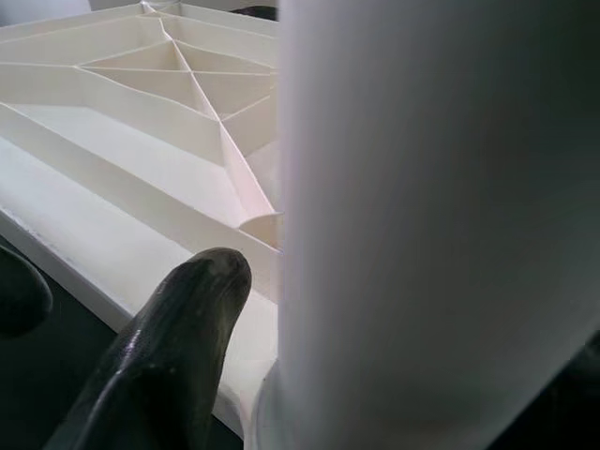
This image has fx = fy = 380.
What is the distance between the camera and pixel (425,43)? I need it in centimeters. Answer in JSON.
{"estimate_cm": 4.7}
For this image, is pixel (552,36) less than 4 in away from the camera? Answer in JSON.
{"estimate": true}
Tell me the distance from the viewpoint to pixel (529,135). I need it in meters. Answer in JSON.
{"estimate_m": 0.044}
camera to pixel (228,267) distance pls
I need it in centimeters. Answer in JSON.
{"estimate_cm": 8.4}
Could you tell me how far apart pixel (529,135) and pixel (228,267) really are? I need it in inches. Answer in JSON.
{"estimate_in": 2.4}
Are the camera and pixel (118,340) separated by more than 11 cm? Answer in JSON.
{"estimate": false}
